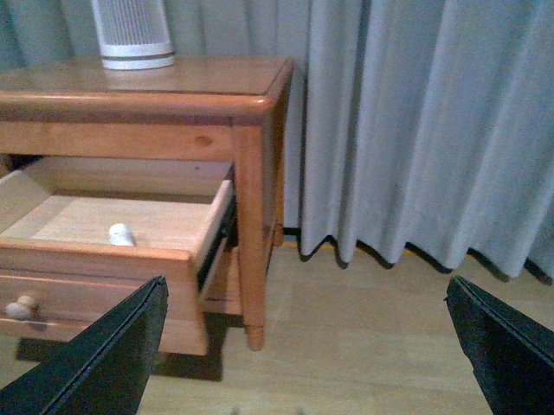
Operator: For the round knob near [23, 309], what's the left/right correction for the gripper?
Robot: Left 27.3 cm.
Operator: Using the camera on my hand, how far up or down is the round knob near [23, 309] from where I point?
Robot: Down 19.7 cm.
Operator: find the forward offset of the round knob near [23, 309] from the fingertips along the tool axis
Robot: 18.1 cm.
